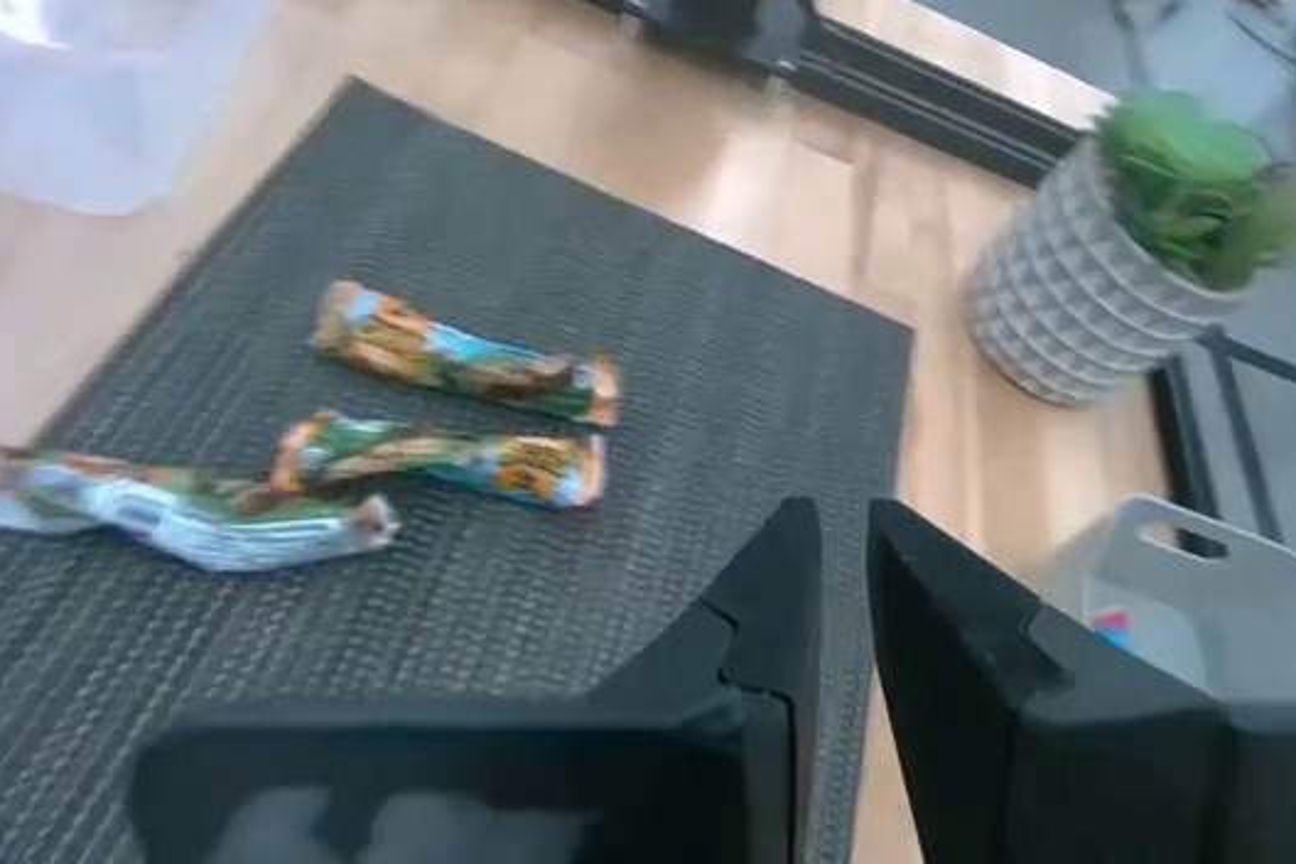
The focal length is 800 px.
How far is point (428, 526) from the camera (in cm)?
34.0
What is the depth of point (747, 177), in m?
0.522
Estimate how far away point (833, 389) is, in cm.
46.1
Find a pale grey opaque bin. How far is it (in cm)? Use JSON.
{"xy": [1233, 614], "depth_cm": 44.2}
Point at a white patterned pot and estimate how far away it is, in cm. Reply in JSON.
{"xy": [1086, 312], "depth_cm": 45.4}
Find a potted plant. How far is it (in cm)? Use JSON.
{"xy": [1167, 212], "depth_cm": 41.9}
